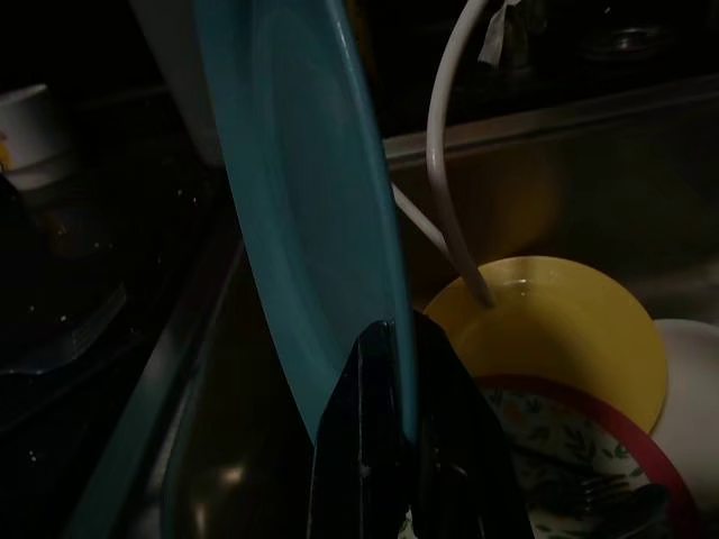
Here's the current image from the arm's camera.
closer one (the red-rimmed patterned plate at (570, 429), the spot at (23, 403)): The spot at (23, 403).
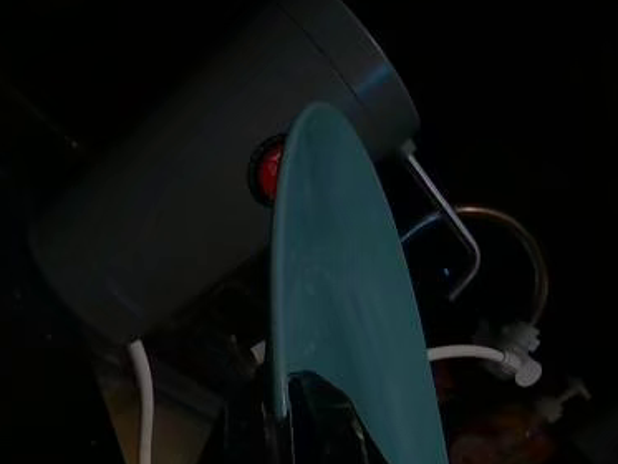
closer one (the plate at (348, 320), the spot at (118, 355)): The plate at (348, 320).
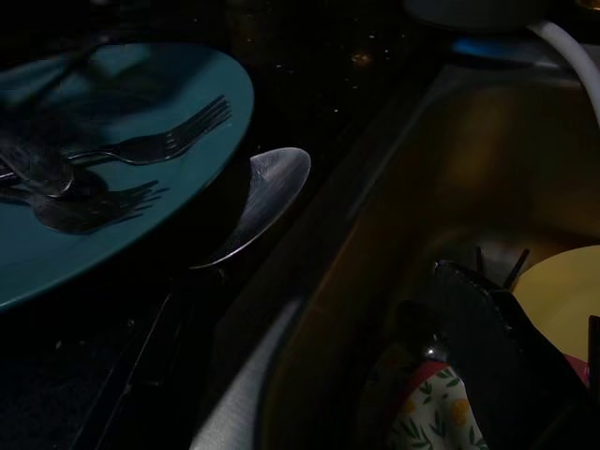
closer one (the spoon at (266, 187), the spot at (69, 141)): The spoon at (266, 187).
